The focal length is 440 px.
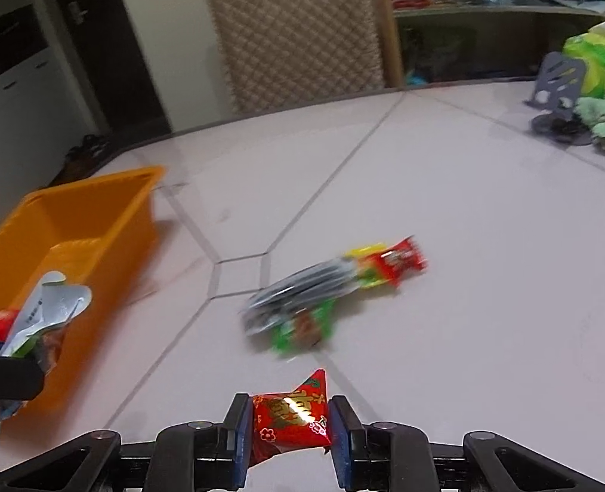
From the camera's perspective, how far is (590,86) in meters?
0.490

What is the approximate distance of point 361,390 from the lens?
0.872 ft

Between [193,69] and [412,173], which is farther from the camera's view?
[193,69]

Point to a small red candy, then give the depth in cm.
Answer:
(291,417), 13.0 cm

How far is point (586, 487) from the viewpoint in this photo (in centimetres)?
5.7

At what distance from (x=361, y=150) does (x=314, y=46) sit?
75.8 cm

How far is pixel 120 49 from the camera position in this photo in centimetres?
273.0

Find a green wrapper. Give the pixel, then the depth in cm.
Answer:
[303, 331], 29.4 cm

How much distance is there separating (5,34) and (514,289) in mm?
3142

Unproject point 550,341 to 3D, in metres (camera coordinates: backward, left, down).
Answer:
(-0.260, -0.166, 0.059)

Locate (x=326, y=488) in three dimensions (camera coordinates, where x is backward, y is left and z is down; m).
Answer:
(-0.220, -0.014, 0.133)

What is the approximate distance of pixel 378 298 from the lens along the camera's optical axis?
324 mm

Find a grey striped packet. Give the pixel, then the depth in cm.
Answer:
(303,286), 30.5 cm

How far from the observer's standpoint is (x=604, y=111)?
0.411m

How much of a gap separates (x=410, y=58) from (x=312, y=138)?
0.899 m

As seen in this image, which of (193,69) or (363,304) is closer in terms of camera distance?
(363,304)

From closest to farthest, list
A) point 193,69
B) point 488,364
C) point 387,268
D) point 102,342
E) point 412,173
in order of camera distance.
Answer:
point 488,364 → point 387,268 → point 102,342 → point 412,173 → point 193,69

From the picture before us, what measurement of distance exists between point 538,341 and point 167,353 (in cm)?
26.9

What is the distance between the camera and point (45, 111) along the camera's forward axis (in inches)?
97.60

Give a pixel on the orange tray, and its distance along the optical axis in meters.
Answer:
[82, 221], 0.472 meters

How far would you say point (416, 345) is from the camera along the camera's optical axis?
0.930 feet
